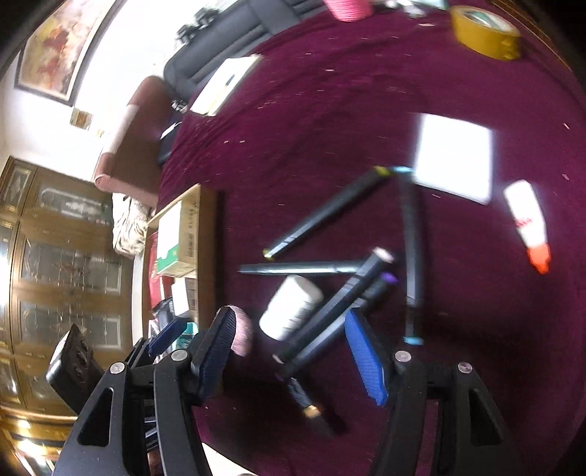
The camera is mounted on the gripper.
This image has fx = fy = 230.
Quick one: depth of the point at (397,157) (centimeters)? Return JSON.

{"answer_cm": 18.4}

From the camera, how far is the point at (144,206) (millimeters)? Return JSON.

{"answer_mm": 1331}

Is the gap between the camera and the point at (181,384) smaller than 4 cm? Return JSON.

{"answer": false}

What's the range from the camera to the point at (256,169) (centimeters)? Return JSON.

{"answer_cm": 28.9}

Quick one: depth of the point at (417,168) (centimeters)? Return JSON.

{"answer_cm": 16.1}

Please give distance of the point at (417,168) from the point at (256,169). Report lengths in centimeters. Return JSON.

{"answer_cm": 20.6}

